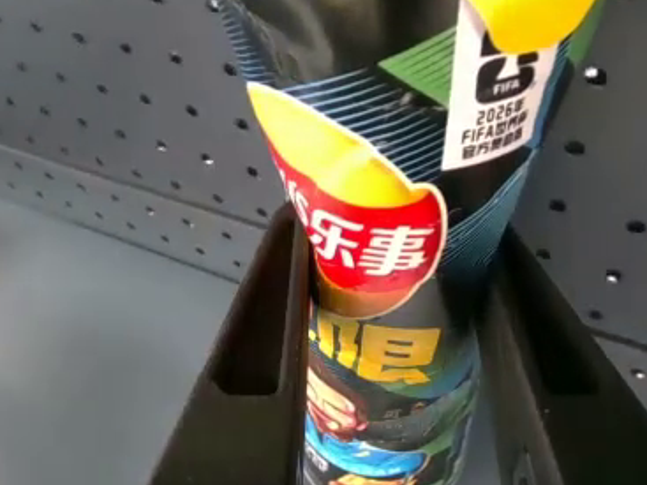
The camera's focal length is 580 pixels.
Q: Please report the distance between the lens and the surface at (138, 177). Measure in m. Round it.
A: 0.30 m
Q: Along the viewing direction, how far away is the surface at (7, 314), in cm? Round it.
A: 37 cm
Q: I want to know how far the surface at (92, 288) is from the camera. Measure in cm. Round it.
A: 37 cm
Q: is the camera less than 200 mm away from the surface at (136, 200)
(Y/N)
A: N
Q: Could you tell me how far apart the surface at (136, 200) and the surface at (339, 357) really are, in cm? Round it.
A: 23 cm
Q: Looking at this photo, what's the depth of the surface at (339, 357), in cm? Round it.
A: 12 cm
